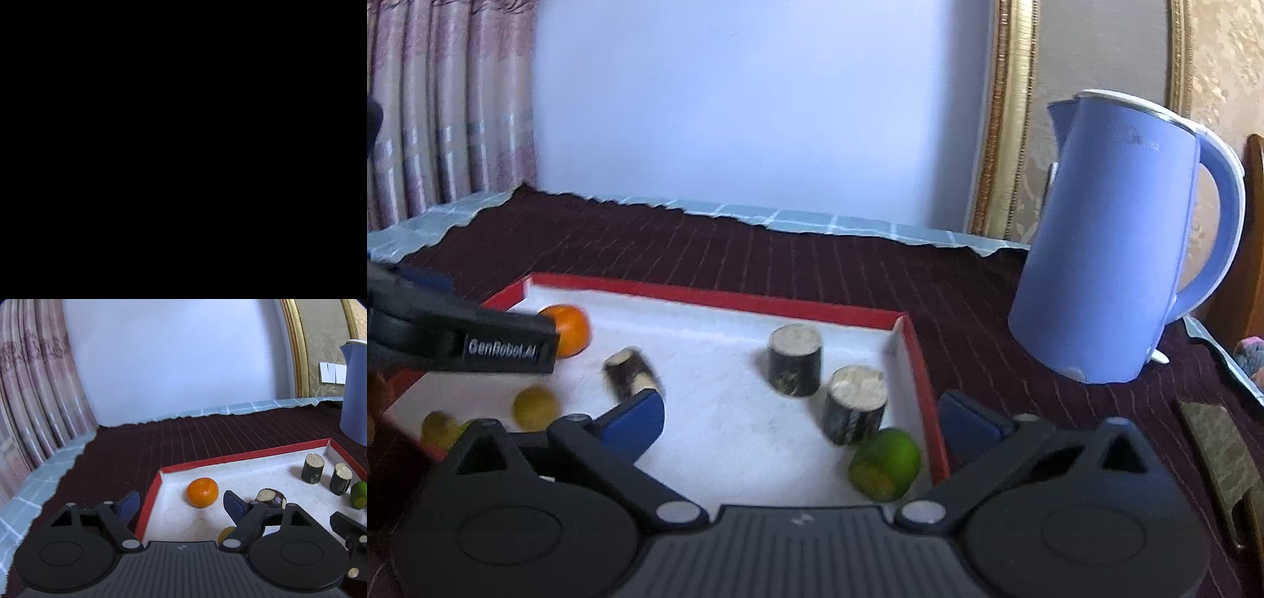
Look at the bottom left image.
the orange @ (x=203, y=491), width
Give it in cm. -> 4 centimetres or so.
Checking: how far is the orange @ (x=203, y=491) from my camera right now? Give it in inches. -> 9 inches or so.
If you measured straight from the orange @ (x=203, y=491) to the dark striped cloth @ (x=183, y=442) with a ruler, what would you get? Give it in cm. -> Estimated: 21 centimetres.
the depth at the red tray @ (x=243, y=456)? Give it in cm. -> Somewhere near 26 centimetres.
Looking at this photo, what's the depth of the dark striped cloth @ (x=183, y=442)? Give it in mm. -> It's about 414 millimetres away.
